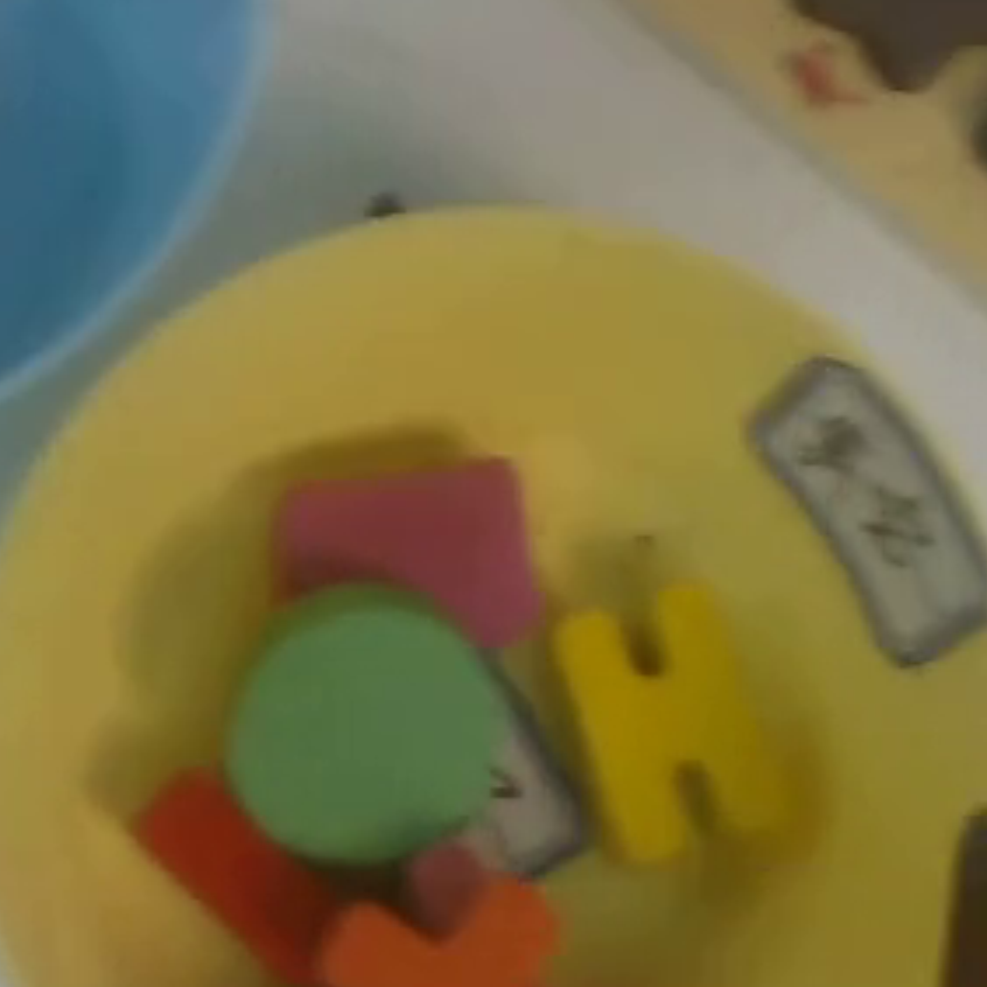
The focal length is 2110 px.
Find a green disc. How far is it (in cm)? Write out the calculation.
Position in the image: (372, 719)
Edges: (329, 860), (408, 595)
Apparent size = sqrt((408 - 329)^2 + (860 - 595)^2) = 277 px
Physical size: about 3.4 cm
Depth = focal length * physical size / apparent size = 2110 * 3.4 / 277 = 25.9 cm
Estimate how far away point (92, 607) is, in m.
0.263
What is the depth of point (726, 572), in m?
0.277
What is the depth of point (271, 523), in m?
0.280
